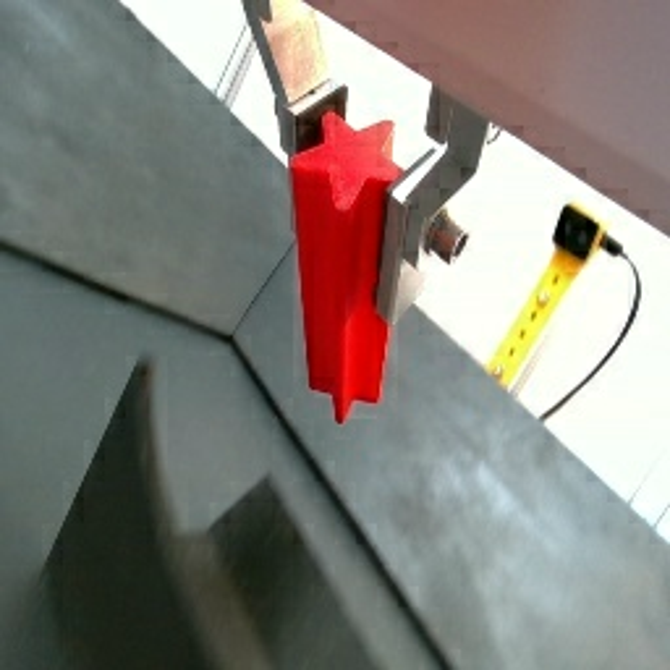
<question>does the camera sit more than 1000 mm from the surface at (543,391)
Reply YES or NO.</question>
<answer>NO</answer>
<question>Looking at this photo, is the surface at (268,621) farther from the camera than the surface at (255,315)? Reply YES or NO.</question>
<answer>NO</answer>
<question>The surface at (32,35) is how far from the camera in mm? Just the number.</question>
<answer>314</answer>
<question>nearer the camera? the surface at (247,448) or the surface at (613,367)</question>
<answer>surface at (247,448)</answer>
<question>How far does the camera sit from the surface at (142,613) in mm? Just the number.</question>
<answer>125</answer>
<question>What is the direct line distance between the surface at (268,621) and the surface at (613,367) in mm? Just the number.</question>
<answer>438</answer>
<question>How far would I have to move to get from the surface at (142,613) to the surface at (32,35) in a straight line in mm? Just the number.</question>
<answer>349</answer>
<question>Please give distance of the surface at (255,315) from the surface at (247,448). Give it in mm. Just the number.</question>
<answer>174</answer>
